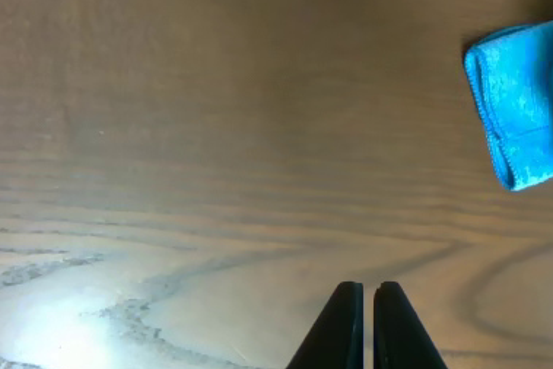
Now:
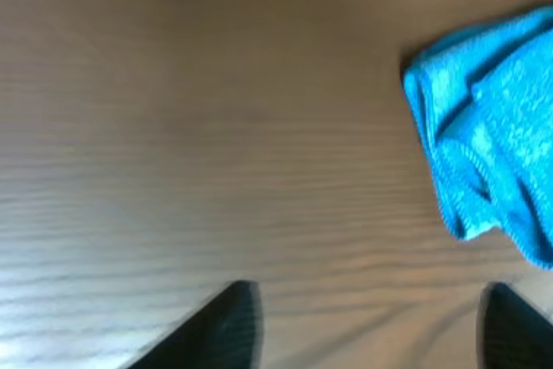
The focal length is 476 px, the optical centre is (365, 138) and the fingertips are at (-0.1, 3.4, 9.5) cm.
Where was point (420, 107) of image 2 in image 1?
[478, 81]
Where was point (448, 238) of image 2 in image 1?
[500, 192]
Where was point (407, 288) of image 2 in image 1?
[465, 229]
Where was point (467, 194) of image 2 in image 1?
[522, 149]
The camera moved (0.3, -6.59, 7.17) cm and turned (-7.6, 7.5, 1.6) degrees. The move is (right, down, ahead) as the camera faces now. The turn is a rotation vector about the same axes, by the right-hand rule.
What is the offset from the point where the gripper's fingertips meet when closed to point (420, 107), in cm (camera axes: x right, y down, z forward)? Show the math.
Same point in image 1: (478, 81)
Lens distortion: small
Without the rotation = (478, 81) rotated by (7.6, -7.5, -1.6) degrees = (413, 15)
Disparity in y = 15 - 107 = -92 px
Pixels from centre = 15 - 138 = -123 px
Depth = (focal length · move down - pixels from centre · move ahead) / disparity = (476 · (-6.59) - (-123) · 7.17) / (-92) = (-3136.84 - (-881.91)) / (-92) = -2254.93 / (-92) = 24.5 cm
Right of the camera = (x - centre x) · depth / focal length = (420 - 365) · 24.5 / 476 = 2.8 cm
Down from the camera = (y - centre y) · depth / focal length = (107 - 138) · 24.5 / 476 = -1.6 cm
From the fingertips = (right, down, depth) - fingertips = (2.8, -1.6, 24.5) - (-0.1, 3.4, 9.5) = (2.9, -5.0, 15.0) cm
Between the fingers? no
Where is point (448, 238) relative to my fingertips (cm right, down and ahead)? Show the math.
Same point in image 1: (500, 192)
Lens distortion: small
Without the rotation = (500, 192) rotated by (7.6, -7.5, -1.6) degrees = (435, 125)
Disparity in y = 125 - 238 = -113 px
Pixels from centre = 125 - 138 = -13 px
Depth = (focal length · move down - pixels from centre · move ahead) / disparity = (476 · (-6.59) - (-13) · 7.17) / (-113) = (-3136.84 - (-93.21)) / (-113) = -3043.63 / (-113) = 26.9 cm
Right of the camera = (x - centre x) · depth / focal length = (448 - 365) · 26.9 / 476 = 4.7 cm
Down from the camera = (y - centre y) · depth / focal length = (238 - 138) · 26.9 / 476 = 5.7 cm
From the fingertips = (right, down, depth) - fingertips = (4.7, 5.7, 26.9) - (-0.1, 3.4, 9.5) = (4.8, 2.3, 17.4) cm
Between the fingers? no
